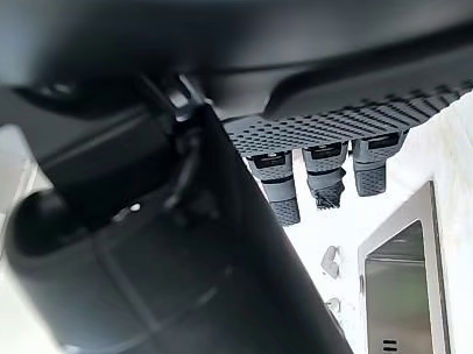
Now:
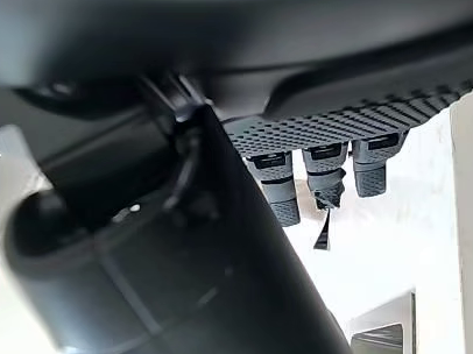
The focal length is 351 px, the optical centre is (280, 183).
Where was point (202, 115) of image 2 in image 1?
on the gripper
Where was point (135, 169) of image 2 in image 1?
on the gripper
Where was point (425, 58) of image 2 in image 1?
on the gripper
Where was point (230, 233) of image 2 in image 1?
on the gripper
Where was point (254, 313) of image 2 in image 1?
on the gripper
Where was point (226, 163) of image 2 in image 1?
on the gripper
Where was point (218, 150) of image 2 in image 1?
on the gripper
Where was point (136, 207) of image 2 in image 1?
on the gripper
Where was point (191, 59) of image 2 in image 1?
on the gripper
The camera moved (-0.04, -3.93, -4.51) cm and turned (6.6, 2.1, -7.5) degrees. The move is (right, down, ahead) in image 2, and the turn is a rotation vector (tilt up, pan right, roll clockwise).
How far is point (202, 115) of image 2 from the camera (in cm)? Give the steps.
Same point in image 1: it moves with the camera, so can't triangulate
Estimated depth ≈ 6.4 cm
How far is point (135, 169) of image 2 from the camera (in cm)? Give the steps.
Same point in image 1: it moves with the camera, so can't triangulate
Estimated depth ≈ 5.9 cm
